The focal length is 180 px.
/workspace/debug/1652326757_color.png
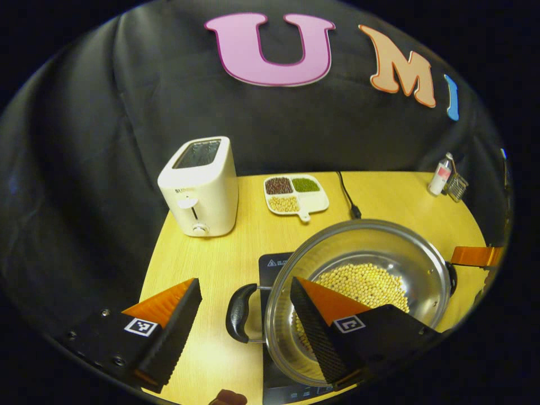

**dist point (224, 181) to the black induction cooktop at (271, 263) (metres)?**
approx. 0.166 m

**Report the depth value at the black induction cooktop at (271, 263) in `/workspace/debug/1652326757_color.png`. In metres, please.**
approx. 0.258 m

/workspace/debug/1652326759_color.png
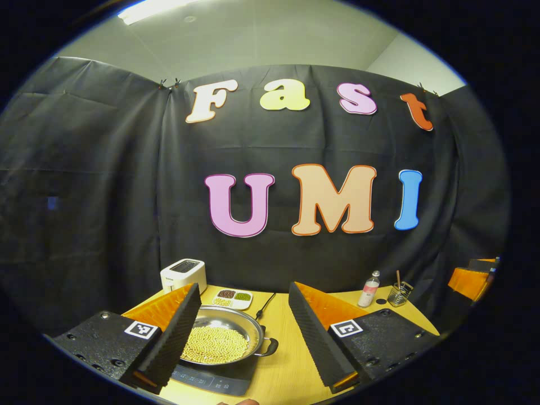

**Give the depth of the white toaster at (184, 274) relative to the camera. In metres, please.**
approx. 0.545 m

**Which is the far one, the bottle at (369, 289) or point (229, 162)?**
point (229, 162)

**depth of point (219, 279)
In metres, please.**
approx. 0.738 m

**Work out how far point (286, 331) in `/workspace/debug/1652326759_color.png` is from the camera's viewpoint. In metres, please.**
approx. 0.449 m

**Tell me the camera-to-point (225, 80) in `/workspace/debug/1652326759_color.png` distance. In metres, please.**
approx. 0.734 m

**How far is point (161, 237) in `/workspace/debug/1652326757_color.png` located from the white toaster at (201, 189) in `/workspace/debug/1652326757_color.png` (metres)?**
approx. 0.179 m

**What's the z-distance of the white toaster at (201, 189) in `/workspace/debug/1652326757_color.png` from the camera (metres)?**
approx. 0.252 m

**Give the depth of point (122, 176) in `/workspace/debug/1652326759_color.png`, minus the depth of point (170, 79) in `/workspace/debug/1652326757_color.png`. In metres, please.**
0.295 m

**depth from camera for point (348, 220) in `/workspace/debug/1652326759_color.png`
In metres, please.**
approx. 0.650 m

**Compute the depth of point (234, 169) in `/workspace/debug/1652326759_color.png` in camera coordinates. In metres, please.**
approx. 0.720 m

